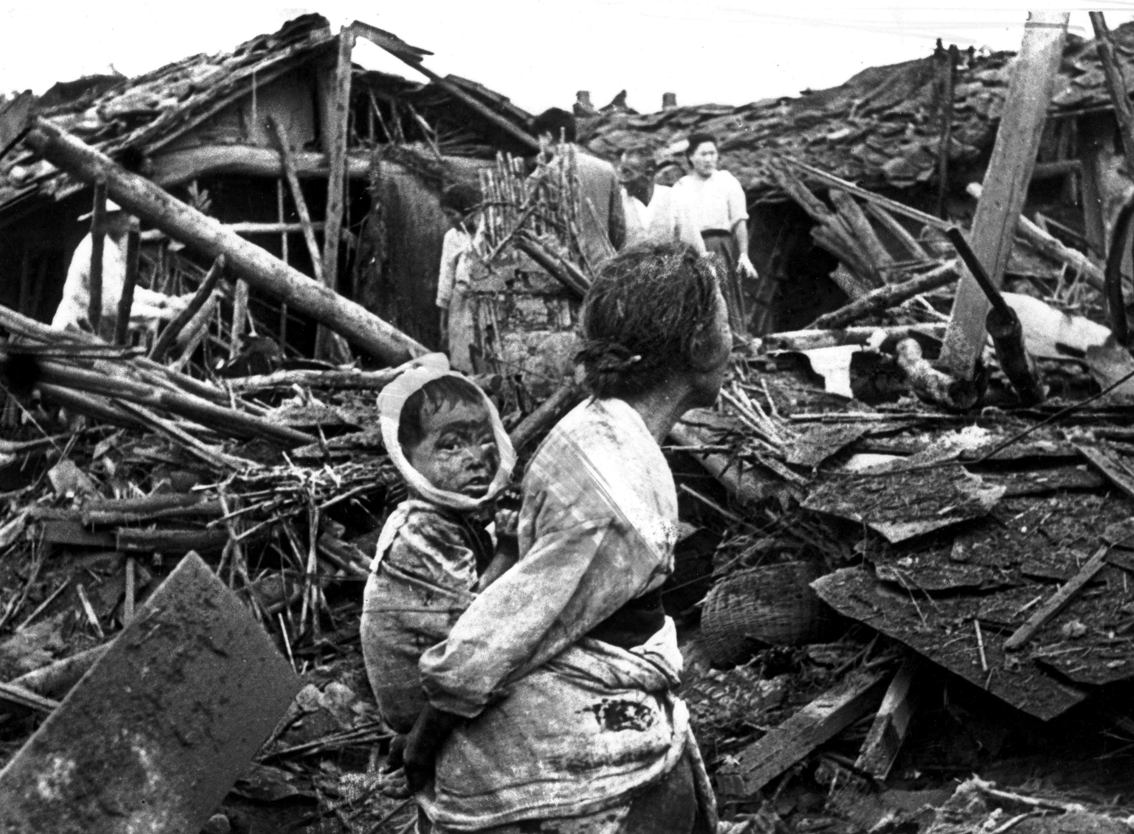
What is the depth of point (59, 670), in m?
5.426
